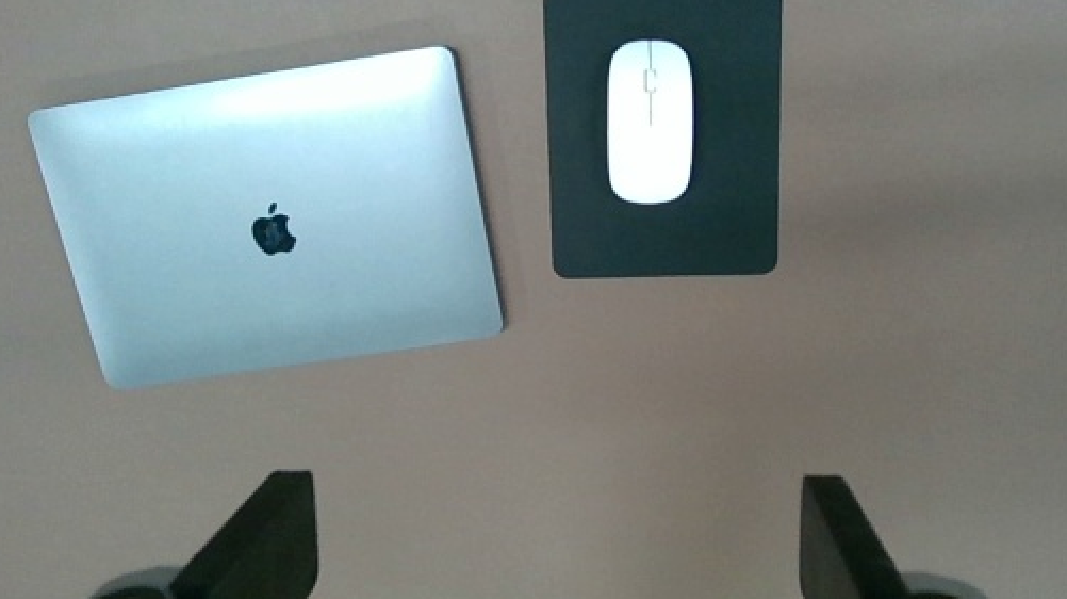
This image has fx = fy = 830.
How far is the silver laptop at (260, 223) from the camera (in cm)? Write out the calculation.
Actual span ≈ 30.2 cm
Edge pixels: (69, 254), (475, 189)
Apparent span = √((475 − 69)² + (254 − 189)²) = 411 px
Depth = focal length × actual span / apparent span = 830 × 30.2 / 411 = 61.0 cm
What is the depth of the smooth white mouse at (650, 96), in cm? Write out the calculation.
Actual span ≈ 11.3 cm
Edge pixels: (650, 39), (650, 203)
Apparent span = 203 − 39 = 164 px
Depth = focal length × actual span / apparent span = 830 × 11.3 / 164 = 57.2 cm
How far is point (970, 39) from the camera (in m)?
0.577
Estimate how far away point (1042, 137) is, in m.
0.592
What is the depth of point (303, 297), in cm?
60.5
